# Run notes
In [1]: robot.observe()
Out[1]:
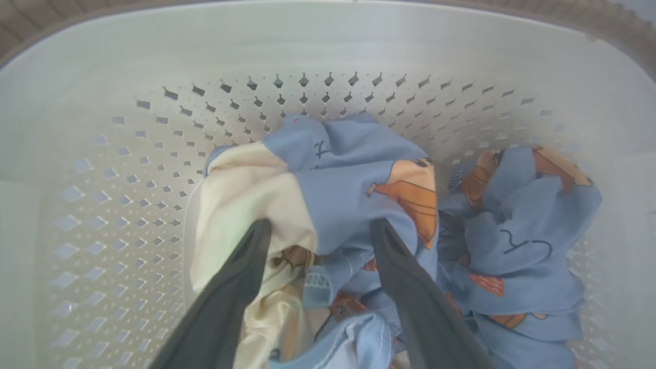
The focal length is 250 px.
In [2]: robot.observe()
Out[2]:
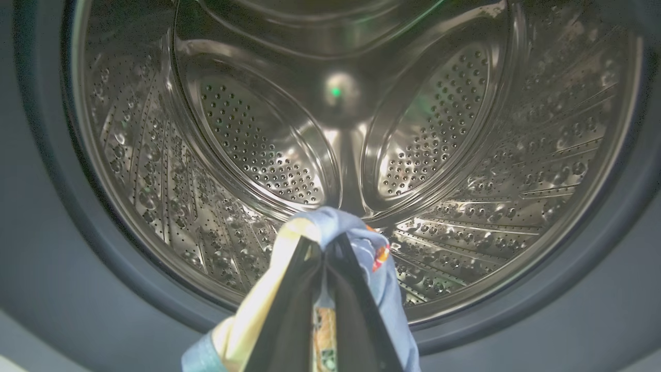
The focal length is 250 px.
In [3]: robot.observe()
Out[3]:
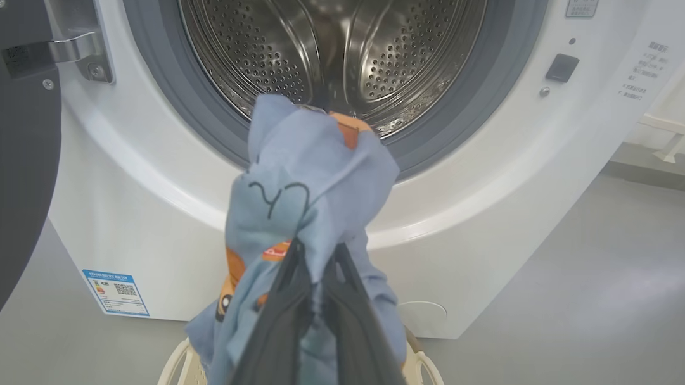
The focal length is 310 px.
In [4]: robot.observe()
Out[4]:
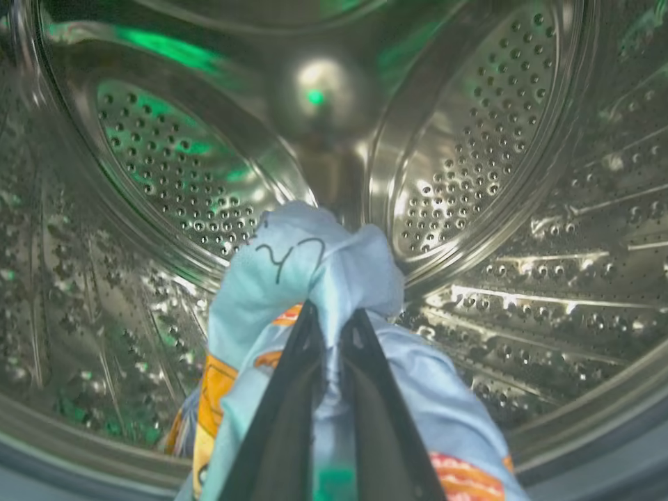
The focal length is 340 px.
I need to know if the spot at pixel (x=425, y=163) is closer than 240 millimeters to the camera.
No.
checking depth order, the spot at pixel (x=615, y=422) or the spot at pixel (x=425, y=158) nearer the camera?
spot at pixel (x=615, y=422)
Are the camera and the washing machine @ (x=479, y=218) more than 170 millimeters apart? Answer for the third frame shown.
Yes.
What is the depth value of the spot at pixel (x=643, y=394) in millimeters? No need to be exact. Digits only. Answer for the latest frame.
144
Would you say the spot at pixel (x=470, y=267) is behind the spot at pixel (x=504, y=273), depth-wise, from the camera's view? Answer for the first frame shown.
Yes.
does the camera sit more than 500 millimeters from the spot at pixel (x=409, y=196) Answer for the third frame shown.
No.
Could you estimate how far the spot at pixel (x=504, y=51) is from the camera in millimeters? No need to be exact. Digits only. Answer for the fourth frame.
306
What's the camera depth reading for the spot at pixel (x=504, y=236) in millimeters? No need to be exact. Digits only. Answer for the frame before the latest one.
374
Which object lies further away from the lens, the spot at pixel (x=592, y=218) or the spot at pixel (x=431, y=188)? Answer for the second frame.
spot at pixel (x=431, y=188)
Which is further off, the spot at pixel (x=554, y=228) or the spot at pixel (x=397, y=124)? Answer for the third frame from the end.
spot at pixel (x=397, y=124)
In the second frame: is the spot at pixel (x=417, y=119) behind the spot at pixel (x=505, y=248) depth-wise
Yes.
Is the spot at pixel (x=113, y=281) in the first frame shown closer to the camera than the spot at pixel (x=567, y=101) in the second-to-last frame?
Yes.
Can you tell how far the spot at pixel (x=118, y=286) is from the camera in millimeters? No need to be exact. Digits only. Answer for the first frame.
174
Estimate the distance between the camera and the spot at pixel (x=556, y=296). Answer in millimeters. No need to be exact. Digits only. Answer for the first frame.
131
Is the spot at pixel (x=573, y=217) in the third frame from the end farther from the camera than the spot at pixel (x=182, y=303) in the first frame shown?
No.
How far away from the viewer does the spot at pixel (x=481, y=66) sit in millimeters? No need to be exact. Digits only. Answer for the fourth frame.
307
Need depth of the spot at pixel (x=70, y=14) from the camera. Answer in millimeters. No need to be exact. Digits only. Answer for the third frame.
219
